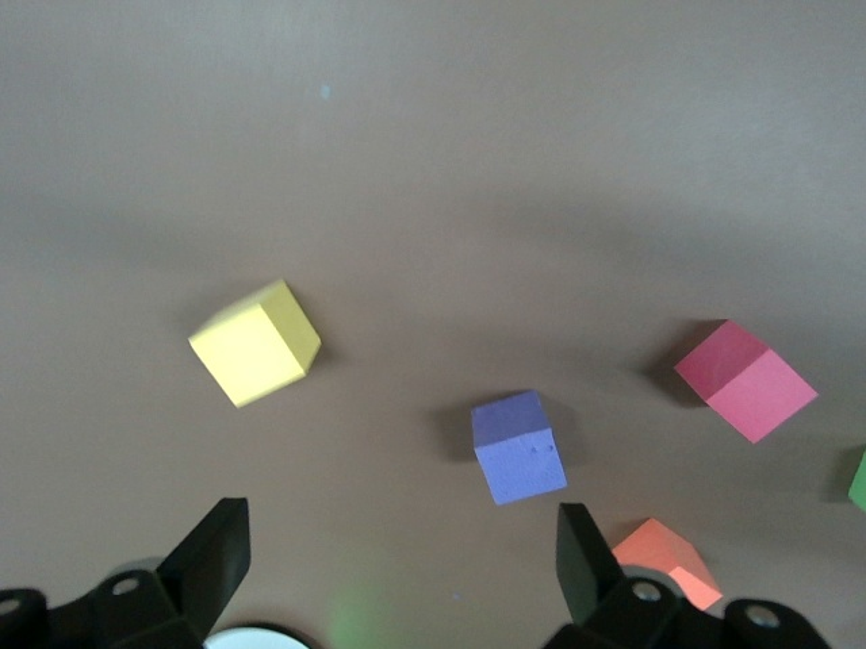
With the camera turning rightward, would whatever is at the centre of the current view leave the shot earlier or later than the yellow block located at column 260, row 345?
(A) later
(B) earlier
A

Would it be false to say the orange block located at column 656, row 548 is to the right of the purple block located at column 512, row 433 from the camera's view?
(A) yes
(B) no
B

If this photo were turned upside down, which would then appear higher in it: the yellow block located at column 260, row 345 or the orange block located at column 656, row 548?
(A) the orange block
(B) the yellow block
A

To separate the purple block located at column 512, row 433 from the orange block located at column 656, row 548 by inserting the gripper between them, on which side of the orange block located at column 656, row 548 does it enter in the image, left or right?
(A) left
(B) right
A

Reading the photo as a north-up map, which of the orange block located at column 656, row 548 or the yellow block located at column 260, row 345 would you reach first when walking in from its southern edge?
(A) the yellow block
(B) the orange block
B

